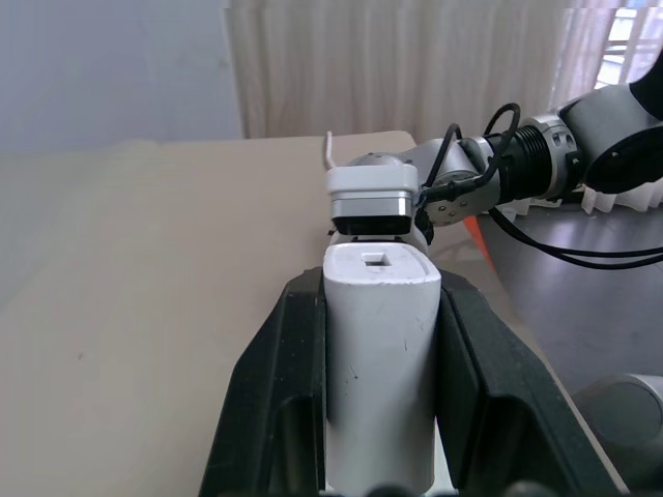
the white charger at (x=380, y=362) depth value	7.3 cm
the spot at (x=559, y=180) depth value	30.1 cm
the spot at (x=426, y=402) depth value	7.6 cm
the spot at (x=502, y=175) depth value	29.6 cm
the spot at (x=426, y=357) depth value	7.4 cm
